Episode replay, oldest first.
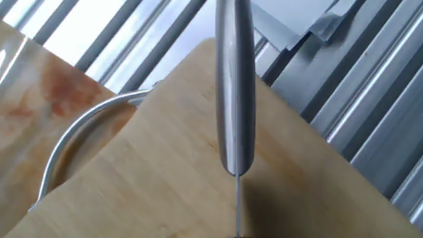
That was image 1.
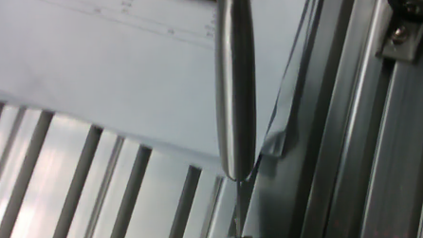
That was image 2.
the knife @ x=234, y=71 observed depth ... 159mm
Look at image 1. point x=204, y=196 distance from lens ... 295mm
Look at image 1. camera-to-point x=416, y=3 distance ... 309mm
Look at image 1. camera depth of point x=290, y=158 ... 291mm
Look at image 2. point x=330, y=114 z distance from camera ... 304mm
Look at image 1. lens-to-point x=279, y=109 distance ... 295mm
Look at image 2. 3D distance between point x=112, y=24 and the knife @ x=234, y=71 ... 202mm
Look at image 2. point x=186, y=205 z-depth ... 306mm
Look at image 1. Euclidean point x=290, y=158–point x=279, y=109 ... 35mm
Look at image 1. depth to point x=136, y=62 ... 331mm
